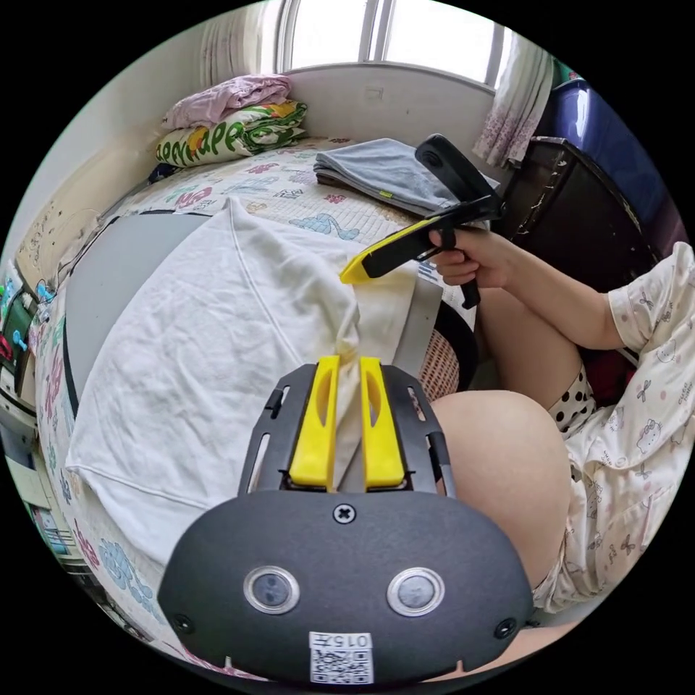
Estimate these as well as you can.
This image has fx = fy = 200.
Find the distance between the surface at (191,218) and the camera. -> 51.1 cm.
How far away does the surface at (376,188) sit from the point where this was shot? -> I'd say 56.6 cm.
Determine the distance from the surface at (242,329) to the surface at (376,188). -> The distance is about 65.2 cm.
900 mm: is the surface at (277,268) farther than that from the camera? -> No
